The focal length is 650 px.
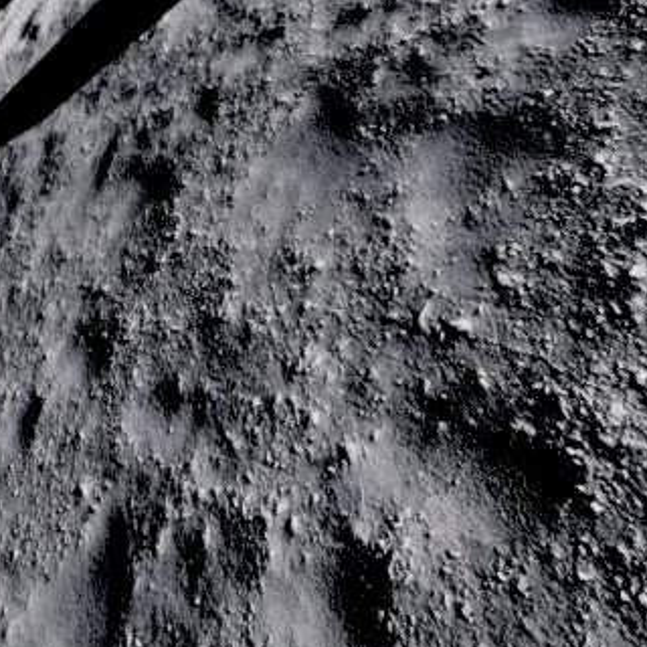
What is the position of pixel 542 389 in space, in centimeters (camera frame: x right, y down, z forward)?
(103, 31, 346)

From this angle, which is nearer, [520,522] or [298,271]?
[520,522]

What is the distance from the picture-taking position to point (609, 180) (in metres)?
3.84

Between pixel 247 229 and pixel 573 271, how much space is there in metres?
2.80

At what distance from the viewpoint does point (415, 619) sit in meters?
3.24

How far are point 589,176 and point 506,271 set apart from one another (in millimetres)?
692

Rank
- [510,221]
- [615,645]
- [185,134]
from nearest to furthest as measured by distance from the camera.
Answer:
[615,645] < [510,221] < [185,134]

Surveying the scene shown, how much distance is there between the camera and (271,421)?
435 cm

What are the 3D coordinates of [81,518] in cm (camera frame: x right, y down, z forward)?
(-192, 153, 493)

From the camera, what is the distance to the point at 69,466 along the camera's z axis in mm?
5366

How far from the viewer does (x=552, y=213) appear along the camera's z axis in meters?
3.94

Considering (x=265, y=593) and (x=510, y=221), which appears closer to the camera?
(x=265, y=593)

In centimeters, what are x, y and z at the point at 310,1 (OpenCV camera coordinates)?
(-18, -362, 714)

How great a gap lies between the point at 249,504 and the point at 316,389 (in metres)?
0.84

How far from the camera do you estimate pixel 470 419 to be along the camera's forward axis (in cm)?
359

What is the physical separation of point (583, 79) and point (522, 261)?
1.33 meters

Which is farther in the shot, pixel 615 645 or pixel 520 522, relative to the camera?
pixel 520 522

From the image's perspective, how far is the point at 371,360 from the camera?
414 cm

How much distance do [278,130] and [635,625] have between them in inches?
188

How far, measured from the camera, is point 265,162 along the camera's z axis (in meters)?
5.99

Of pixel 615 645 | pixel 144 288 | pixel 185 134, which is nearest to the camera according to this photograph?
pixel 615 645

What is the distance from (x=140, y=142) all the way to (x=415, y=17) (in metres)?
3.91

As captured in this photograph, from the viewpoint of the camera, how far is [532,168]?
4.18 meters
